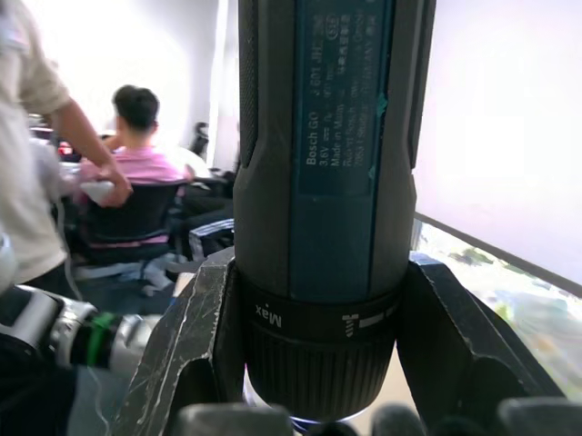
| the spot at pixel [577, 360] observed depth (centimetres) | 48.4 |
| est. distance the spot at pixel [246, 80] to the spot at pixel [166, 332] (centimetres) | 4.8 |
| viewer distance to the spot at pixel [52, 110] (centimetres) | 85.3 |
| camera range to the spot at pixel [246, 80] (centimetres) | 6.5 |
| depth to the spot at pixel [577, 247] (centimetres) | 78.1 |
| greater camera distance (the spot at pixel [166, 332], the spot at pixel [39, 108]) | spot at pixel [39, 108] |
